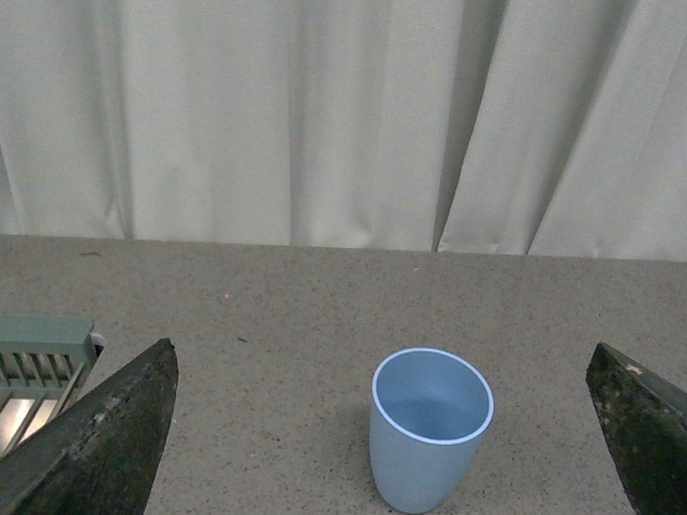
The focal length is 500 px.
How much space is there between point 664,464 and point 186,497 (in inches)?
13.86

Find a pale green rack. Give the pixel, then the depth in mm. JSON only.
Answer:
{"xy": [13, 353], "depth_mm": 466}

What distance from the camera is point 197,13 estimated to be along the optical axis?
1.679ft

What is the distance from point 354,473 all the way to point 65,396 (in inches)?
11.01

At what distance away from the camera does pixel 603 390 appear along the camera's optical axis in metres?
0.095

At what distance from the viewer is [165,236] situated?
0.654 metres

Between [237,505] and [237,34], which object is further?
[237,34]

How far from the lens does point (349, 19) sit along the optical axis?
1.697 ft

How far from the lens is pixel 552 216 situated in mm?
641

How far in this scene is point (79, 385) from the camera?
0.480 metres

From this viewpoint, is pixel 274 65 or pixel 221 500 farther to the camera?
pixel 274 65

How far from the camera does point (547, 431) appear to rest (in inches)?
16.92

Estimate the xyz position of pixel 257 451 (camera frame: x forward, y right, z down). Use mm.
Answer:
(392, -69, 155)

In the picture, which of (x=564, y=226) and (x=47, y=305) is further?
(x=564, y=226)

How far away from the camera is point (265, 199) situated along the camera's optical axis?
2.036 feet

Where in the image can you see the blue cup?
(430,428)

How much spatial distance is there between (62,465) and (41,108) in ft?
2.042

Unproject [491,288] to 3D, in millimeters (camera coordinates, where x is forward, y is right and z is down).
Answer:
(606, 180, 38)

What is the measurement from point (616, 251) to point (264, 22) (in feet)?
1.786
